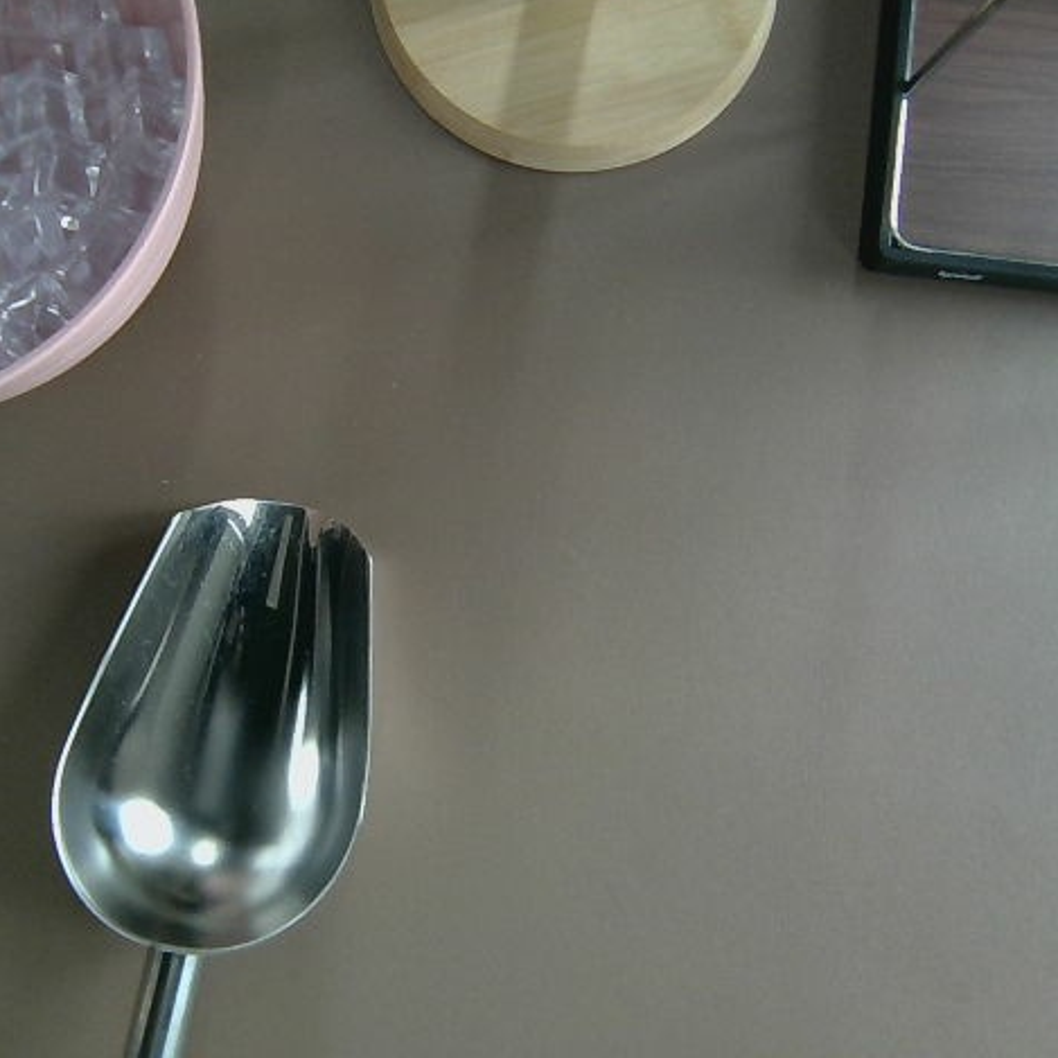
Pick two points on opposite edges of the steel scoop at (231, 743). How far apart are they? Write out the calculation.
True span ≈ 14.6 cm
Edge pixels: (142, 942), (330, 524)
Span in pixels = √((330 - 142)² + (942 - 524)²) = 458 px
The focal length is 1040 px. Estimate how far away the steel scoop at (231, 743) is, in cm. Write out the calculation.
Depth = focal length · true span / span in pixels = 1040 · 14.6 / 458 = 33.2 cm
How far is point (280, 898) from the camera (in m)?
0.334
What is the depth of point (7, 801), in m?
0.367
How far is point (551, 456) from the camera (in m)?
0.379
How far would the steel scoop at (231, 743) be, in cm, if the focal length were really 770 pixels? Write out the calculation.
Depth = focal length · true span / span in pixels = 770 · 14.6 / 458 = 24.5 cm
